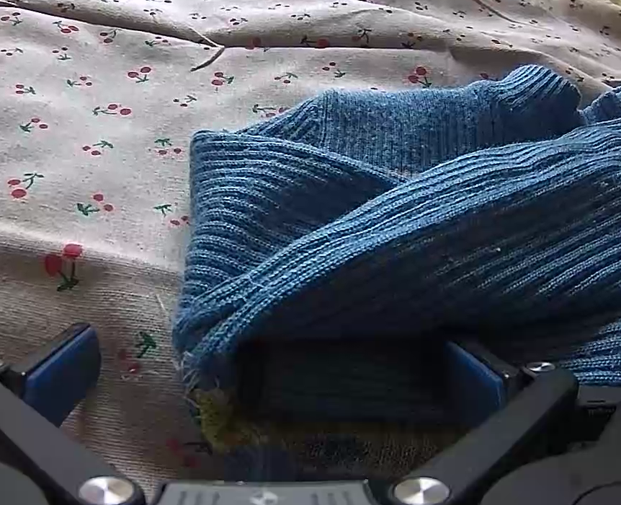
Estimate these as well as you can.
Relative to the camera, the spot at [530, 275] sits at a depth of 6 inches.
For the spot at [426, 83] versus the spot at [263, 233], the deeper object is the spot at [426, 83].
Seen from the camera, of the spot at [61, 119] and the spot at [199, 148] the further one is the spot at [61, 119].
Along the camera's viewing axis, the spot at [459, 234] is 6 inches out.
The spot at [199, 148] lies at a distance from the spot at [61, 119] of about 3 inches.
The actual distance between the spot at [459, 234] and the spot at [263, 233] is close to 2 inches.
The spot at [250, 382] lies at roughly 5 inches from the camera.
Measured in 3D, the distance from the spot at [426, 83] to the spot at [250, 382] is 9 inches.
